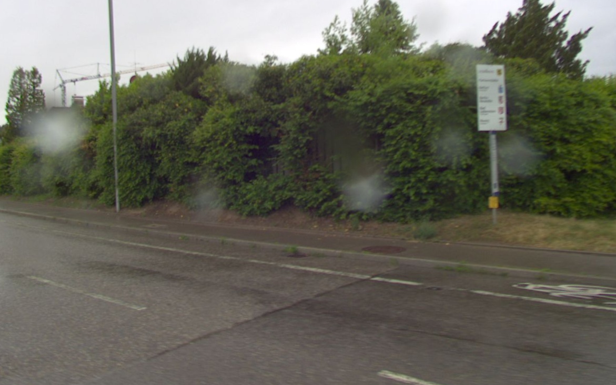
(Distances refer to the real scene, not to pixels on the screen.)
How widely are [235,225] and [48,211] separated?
12.2m

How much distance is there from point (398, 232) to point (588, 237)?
3207mm

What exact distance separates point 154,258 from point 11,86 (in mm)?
21342

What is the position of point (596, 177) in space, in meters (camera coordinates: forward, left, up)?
(12.00, -6.17, 0.33)

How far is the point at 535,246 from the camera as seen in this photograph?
9.10 meters

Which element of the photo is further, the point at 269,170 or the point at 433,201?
the point at 269,170

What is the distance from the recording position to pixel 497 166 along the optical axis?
10.8 metres

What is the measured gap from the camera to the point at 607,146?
12.1 metres

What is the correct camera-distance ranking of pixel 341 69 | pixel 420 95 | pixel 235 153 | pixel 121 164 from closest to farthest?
pixel 420 95, pixel 341 69, pixel 235 153, pixel 121 164

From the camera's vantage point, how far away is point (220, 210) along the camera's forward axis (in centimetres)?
1462

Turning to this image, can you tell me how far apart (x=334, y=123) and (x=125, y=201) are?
333 inches

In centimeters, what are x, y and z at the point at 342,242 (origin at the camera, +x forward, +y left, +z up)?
(1166, -72, -105)

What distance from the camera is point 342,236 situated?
36.9 feet

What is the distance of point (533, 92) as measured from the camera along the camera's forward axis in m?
11.2

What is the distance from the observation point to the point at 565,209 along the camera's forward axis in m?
11.8

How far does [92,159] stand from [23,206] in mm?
7029

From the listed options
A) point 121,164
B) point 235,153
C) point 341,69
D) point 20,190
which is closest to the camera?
point 341,69

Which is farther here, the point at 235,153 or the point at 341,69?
the point at 235,153

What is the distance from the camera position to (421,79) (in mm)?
10839

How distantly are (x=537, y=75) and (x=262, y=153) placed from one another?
7111 millimetres

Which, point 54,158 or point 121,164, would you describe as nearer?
point 121,164

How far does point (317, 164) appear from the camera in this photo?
12.8 meters

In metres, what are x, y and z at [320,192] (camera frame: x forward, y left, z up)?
(12.60, -0.27, 0.02)
